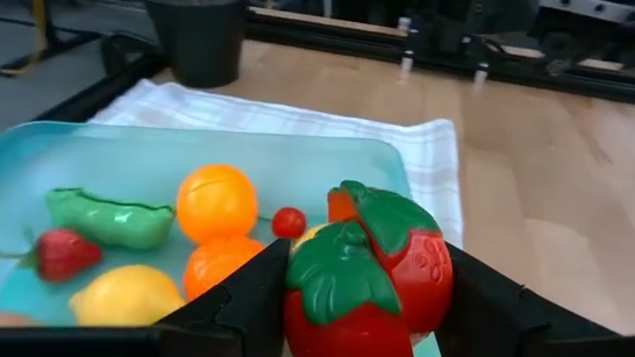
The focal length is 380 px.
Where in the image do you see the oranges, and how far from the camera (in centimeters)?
(215, 206), 23.7 centimeters

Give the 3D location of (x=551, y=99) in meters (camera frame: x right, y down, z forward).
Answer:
(0.323, -0.109, 0.511)

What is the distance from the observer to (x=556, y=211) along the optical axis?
1.071 feet

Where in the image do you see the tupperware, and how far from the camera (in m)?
[20, 164], 0.246 m

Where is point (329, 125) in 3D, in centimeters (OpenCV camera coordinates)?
(1.3, -5.7, 40.4)

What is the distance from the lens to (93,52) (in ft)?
8.293

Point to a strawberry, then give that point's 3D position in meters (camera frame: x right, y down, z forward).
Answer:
(366, 286), at (0.009, 0.020, 0.070)

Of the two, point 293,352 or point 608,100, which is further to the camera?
point 608,100

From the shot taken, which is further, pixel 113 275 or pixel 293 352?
pixel 113 275

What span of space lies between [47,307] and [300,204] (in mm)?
171

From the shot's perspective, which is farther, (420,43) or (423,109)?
(420,43)

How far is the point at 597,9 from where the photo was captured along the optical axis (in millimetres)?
242

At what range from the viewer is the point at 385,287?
0.070 meters

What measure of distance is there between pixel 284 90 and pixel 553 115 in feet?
1.125

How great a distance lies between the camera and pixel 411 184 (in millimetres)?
335

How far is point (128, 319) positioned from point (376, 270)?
15.8cm

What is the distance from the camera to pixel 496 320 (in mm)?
65

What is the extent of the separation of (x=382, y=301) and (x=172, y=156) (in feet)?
0.769

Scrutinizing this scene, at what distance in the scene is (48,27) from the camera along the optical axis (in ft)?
7.885

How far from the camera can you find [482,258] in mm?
276
